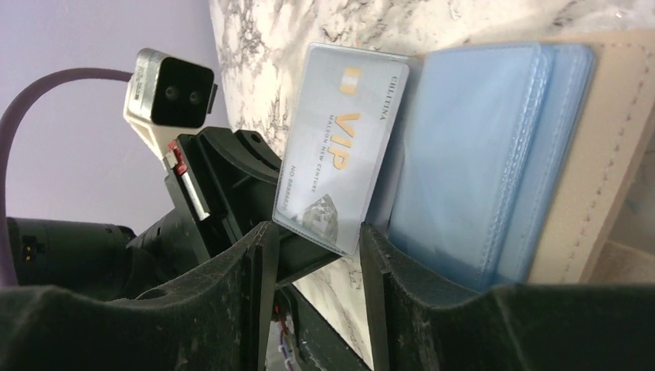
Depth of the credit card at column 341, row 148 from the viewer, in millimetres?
150 millimetres

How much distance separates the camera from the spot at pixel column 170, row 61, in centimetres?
19 centimetres

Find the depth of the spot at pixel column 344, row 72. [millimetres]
146 millimetres

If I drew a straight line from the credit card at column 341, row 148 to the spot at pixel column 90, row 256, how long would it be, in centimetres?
16 centimetres

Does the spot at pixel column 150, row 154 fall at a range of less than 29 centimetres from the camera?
Nope

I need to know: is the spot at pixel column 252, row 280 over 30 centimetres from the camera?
Nope

